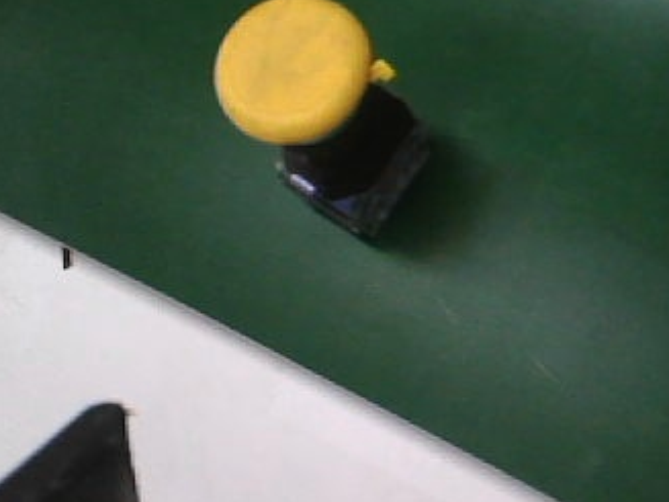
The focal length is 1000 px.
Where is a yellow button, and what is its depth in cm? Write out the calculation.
Position in the image: (293, 72)
Endpoints: (237, 124), (348, 13)
Span in pixels = √((348 - 237)² + (124 - 13)²) = 157 px
Real span ≈ 3.6 cm
Depth = focal length · real span / span in pixels = 1000 · 3.6 / 157 = 22.9 cm
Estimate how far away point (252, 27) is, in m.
0.230
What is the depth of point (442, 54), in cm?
30.9
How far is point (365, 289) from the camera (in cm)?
29.0
